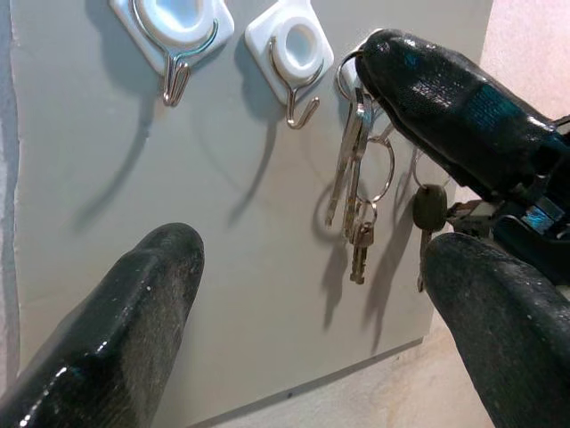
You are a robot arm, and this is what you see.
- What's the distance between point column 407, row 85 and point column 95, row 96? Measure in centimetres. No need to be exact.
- approx. 12 centimetres
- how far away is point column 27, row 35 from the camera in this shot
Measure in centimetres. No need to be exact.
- approx. 12 centimetres
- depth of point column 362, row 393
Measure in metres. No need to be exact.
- approx. 0.29 metres
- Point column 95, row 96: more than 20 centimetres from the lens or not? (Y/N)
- N
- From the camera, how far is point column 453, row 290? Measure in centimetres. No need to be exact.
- approx. 9 centimetres
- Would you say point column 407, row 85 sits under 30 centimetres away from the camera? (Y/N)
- Y
